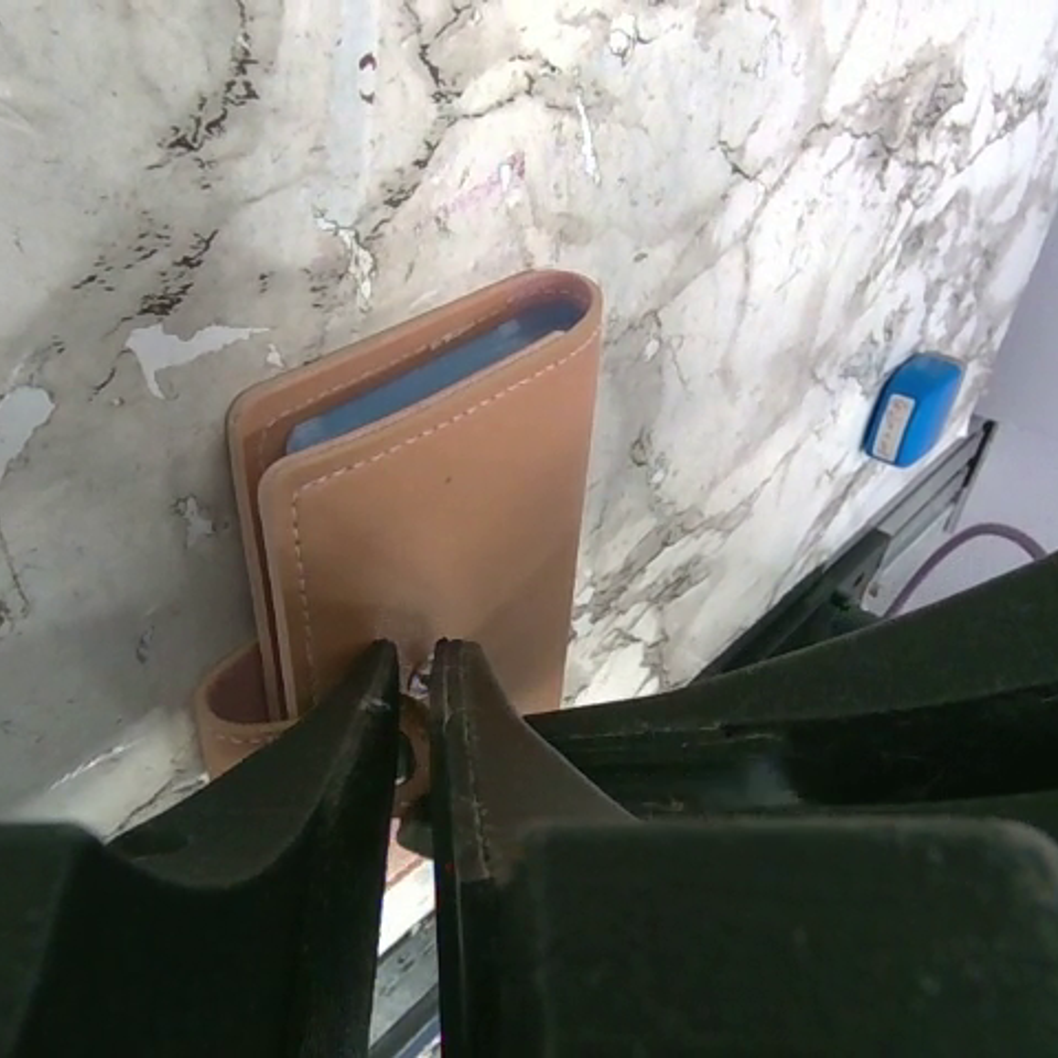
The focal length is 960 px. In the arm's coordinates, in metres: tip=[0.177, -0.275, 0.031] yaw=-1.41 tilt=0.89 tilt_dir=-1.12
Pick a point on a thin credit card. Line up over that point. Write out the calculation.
Thin credit card: at (547, 318)
Going straight down, the gripper lands at: (313, 597)
Offset right in the image ≈ 0.051 m
Offset up in the image ≈ 0.035 m
Image right, in the arm's axes = (cos(yaw), sin(yaw)) = (cos(-1.41), sin(-1.41)) = (0.160, -0.987)
Image up, in the arm's axes = (-sin(yaw), cos(yaw)) = (0.987, 0.160)
Move = offset right × image right + offset up × image up = 0.051 × (0.160, -0.987) + 0.035 × (0.987, 0.160) = (0.043, -0.045) m
Goal = tip + move = (0.177, -0.275) + (0.043, -0.045) = (0.220, -0.320) m
Length of the move = √(0.043² + (-0.045)²) = 0.062 m
Lined up before the move (within 0.02 m)? 0.062 ≥ 0.02, so no
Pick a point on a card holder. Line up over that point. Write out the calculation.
Card holder: at (411, 523)
Going straight down, the gripper lands at: (313, 597)
Offset right in the image ≈ 0.005 m
Offset up in the image ≈ 0.020 m
Image right, in the arm's axes = (cos(yaw), sin(yaw)) = (cos(-1.41), sin(-1.41)) = (0.160, -0.987)
Image up, in the arm's axes = (-sin(yaw), cos(yaw)) = (0.987, 0.160)
Move = offset right × image right + offset up × image up = 0.005 × (0.160, -0.987) + 0.020 × (0.987, 0.160) = (0.021, -0.002) m
Goal = tip + move = (0.177, -0.275) + (0.021, -0.002) = (0.198, -0.277) m
Length of the move = √(0.021² + (-0.002)²) = 0.021 m
Lined up before the move (within 0.02 m)? 0.021 ≥ 0.02, so no
